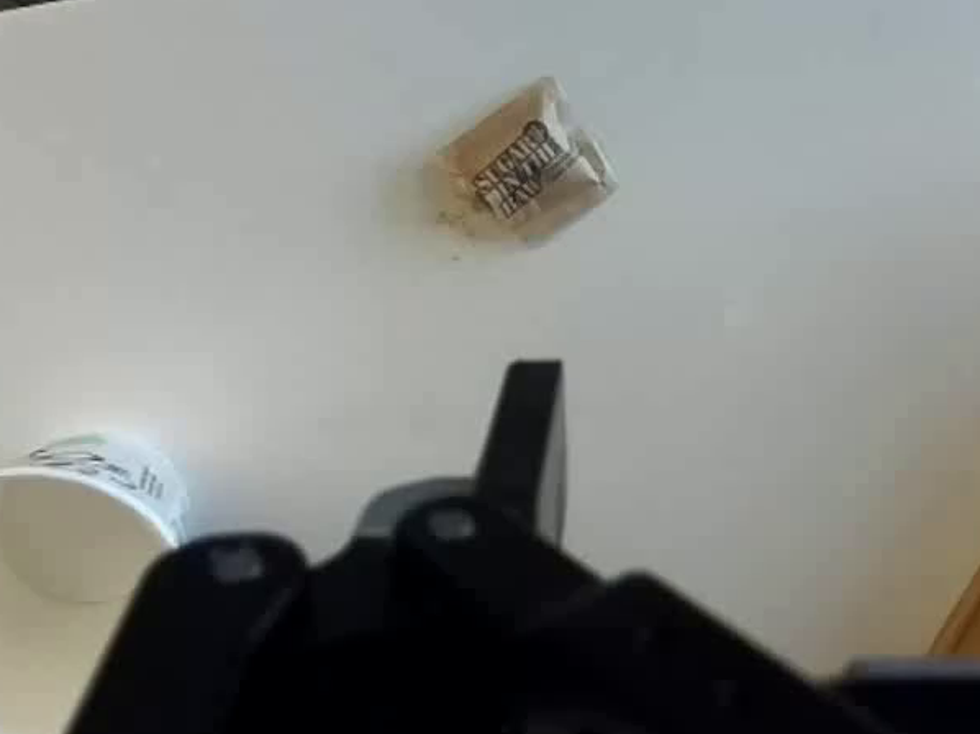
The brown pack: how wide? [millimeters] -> 62mm
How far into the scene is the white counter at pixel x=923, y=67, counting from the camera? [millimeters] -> 494mm
